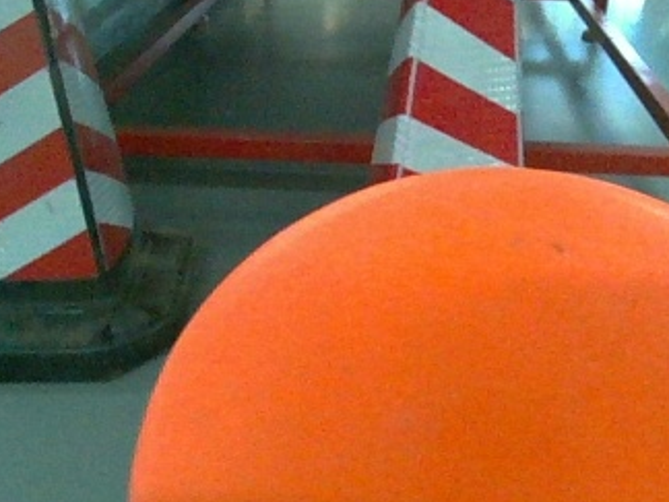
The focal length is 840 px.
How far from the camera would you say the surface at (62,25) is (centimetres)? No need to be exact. Looks like 101 centimetres.
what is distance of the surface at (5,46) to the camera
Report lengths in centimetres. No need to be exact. The camera is 96 centimetres from the surface at (5,46).
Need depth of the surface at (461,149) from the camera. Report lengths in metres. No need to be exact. It's roughly 1.03 metres from the lens.
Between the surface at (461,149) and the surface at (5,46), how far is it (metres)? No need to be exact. Roughly 0.54 metres in a straight line.
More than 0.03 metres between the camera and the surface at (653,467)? yes
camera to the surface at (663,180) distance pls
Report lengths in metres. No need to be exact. It's about 1.59 metres away.
